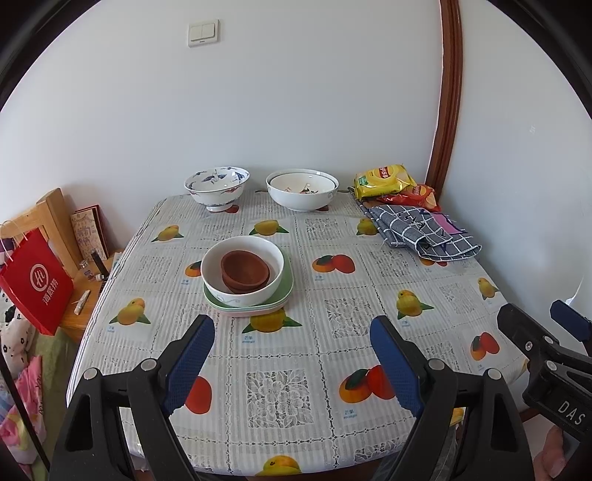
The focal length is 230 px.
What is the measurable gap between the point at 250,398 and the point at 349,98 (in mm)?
762

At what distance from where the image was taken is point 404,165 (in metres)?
0.707

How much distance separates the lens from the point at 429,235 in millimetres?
483

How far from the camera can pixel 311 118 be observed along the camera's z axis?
58.7 centimetres

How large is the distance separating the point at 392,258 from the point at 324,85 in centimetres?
52.6

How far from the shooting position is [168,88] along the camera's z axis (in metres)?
0.456

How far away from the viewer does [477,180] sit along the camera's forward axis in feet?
1.738

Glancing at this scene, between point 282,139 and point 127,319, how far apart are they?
612mm

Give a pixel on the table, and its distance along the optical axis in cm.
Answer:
[333, 229], 52.9 cm

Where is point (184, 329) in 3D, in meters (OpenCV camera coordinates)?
(-0.165, 0.110, 0.309)

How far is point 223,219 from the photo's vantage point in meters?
0.549

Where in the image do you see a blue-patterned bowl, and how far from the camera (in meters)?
(216,192), 0.507 meters

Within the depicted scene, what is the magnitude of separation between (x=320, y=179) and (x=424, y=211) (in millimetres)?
316

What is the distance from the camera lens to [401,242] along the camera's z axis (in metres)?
0.471

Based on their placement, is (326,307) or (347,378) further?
(326,307)

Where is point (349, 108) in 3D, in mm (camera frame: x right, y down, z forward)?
(176, -459, 574)

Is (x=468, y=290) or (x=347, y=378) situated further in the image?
(x=468, y=290)

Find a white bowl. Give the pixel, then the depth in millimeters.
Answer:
(211,275), 321 millimeters

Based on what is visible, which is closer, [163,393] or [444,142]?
[163,393]

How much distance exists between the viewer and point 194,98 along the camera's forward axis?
0.496 m
